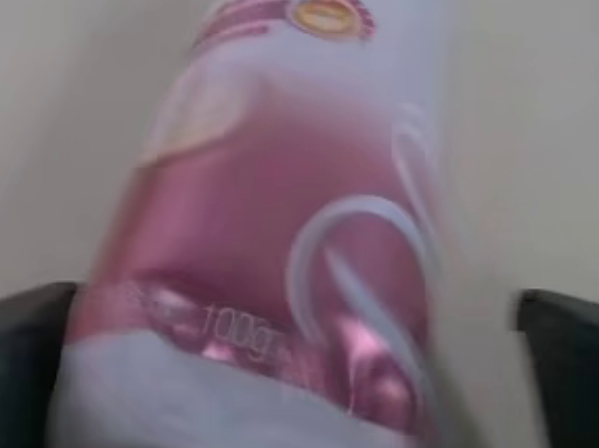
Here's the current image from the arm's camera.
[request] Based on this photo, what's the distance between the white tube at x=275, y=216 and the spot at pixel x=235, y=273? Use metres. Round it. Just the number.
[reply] 0.01
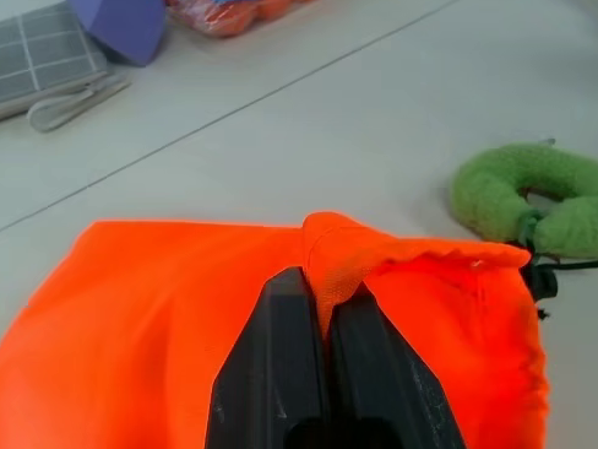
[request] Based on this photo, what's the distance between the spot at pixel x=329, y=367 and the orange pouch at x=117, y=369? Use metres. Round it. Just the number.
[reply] 0.11
